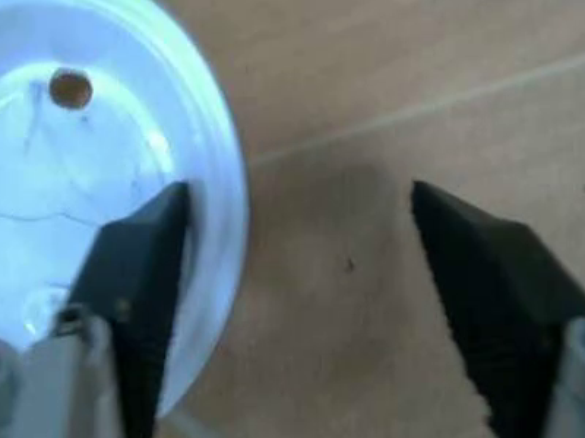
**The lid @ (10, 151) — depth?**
129mm.

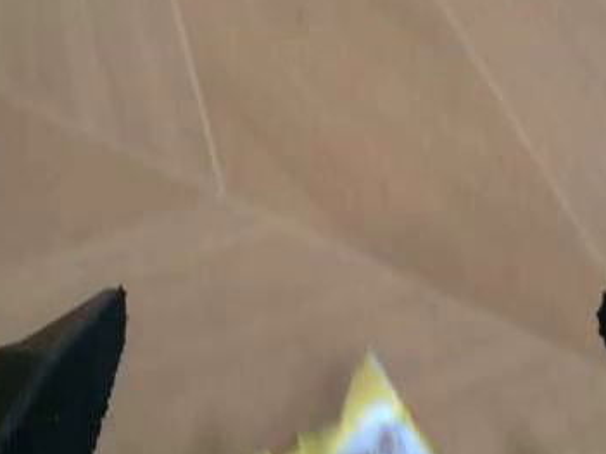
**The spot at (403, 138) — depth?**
260mm.

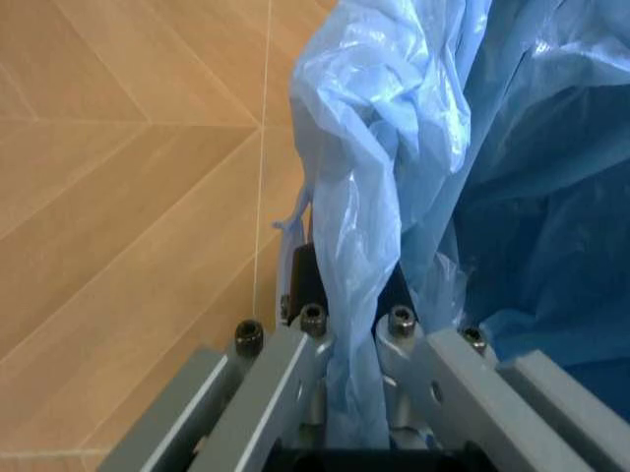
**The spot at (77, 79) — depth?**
610mm.

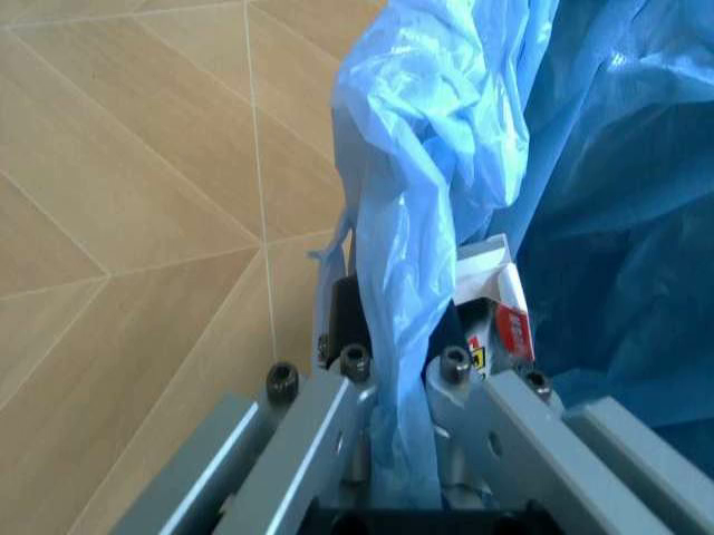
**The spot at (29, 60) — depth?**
589mm.

